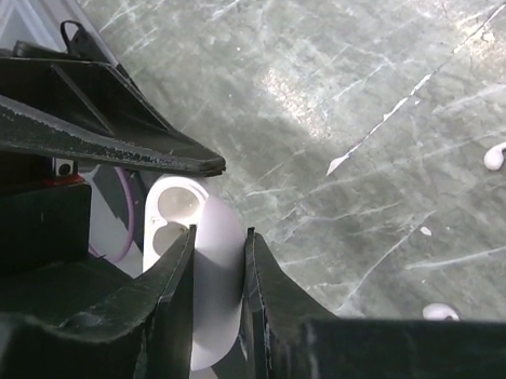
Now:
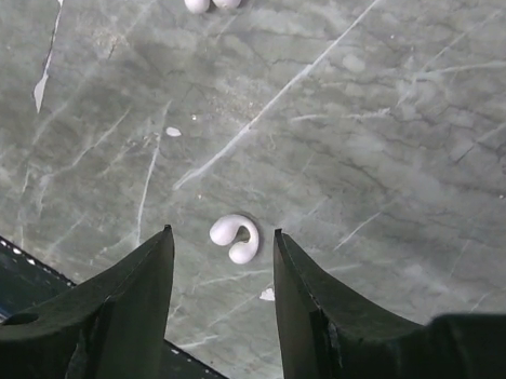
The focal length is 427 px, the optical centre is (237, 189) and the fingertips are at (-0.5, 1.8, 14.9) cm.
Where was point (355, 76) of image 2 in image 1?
out of view
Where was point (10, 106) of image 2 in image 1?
[307, 163]
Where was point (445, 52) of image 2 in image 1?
out of view
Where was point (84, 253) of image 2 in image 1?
[306, 279]
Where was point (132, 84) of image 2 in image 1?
[410, 188]
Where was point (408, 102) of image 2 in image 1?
out of view
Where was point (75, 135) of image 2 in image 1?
[346, 201]
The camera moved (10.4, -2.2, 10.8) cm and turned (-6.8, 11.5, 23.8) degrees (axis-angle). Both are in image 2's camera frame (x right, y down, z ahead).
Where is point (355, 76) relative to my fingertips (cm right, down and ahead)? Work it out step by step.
In image 1: out of view, so can't triangulate
Estimated depth ≈ 19.2 cm
Right of the camera = (x - centre x) · depth / focal length = (355 - 237) · 19.2 / 427 = 5.3 cm
Down from the camera = (y - centre y) · depth / focal length = (76 - 189) · 19.2 / 427 = -5.1 cm
From the fingertips = (right, down, depth) - fingertips = (5.3, -5.1, 19.2) - (-0.5, 1.8, 14.9) = (5.8, -6.9, 4.3) cm
Between the fingers? no
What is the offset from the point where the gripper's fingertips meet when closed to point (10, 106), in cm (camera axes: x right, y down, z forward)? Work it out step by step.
In image 1: (307, 163)
Lens distortion: small
With the camera's turn undone = (307, 163) rotated by (6.8, -11.5, -23.8) degrees = (196, 105)
Parallax in x = 196 - 10 = 186 px
Pixels from centre = 196 - 237 = -41 px
Depth = (focal length · move right - pixels from centre · move ahead) / parallax = (427 · 10.4 - (-41) · 10.8) / 186 = (4440.8 - (-442.8)) / 186 = 4883.6 / 186 = 26.3 cm
Right of the camera ≈ -14.2 cm
Down from the camera ≈ -5.1 cm
From the fingertips = (right, down, depth) - fingertips = (-14.2, -5.1, 26.3) - (-0.5, 1.8, 14.9) = (-13.7, -6.9, 11.4) cm
Between the fingers? no
